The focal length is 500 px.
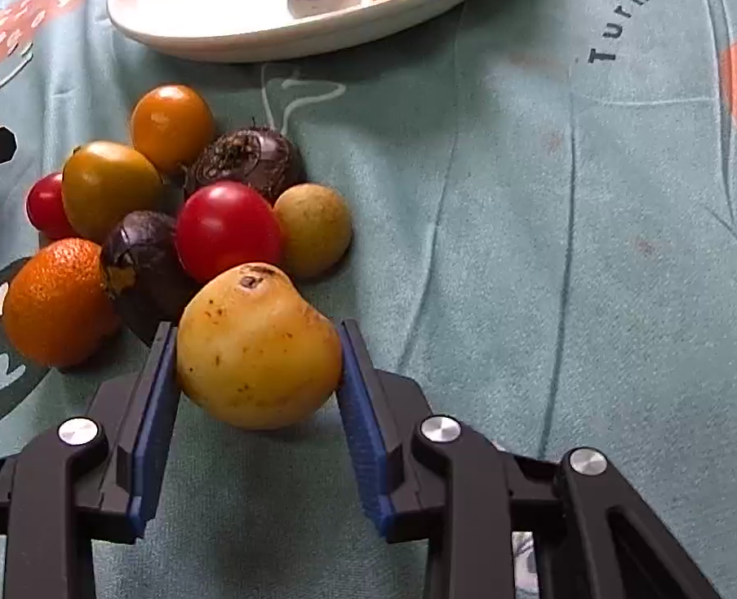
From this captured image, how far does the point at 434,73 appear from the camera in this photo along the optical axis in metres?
0.191

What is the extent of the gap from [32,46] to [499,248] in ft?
1.206

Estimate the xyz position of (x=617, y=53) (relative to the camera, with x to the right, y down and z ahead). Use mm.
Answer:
(108, -92, 170)

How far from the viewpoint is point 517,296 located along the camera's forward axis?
0.451ft

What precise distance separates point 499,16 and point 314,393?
0.609 ft

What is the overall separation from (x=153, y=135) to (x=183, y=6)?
148 millimetres

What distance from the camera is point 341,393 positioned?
11.1 centimetres

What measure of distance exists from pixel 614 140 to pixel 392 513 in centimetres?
14.1

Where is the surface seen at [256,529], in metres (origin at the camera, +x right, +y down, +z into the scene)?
(-0.025, 0.060, 0.118)

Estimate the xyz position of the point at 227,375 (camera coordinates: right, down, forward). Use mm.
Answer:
(-28, 16, 100)

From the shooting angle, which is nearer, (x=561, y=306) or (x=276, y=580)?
(x=276, y=580)

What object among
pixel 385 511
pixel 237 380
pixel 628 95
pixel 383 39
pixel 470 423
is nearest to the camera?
pixel 385 511

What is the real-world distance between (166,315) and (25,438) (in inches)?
3.05

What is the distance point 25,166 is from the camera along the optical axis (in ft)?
0.707

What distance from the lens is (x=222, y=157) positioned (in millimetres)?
164

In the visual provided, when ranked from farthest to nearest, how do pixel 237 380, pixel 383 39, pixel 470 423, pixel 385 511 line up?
pixel 383 39 → pixel 470 423 → pixel 237 380 → pixel 385 511

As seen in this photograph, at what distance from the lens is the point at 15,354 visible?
0.521 feet

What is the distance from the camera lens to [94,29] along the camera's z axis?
247 mm

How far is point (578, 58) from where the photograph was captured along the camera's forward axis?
17.5 cm

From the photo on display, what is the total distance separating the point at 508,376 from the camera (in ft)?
0.420

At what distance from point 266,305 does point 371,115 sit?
4.32 inches

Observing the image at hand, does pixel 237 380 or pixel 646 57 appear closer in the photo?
pixel 237 380

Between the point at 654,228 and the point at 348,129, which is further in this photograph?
the point at 348,129
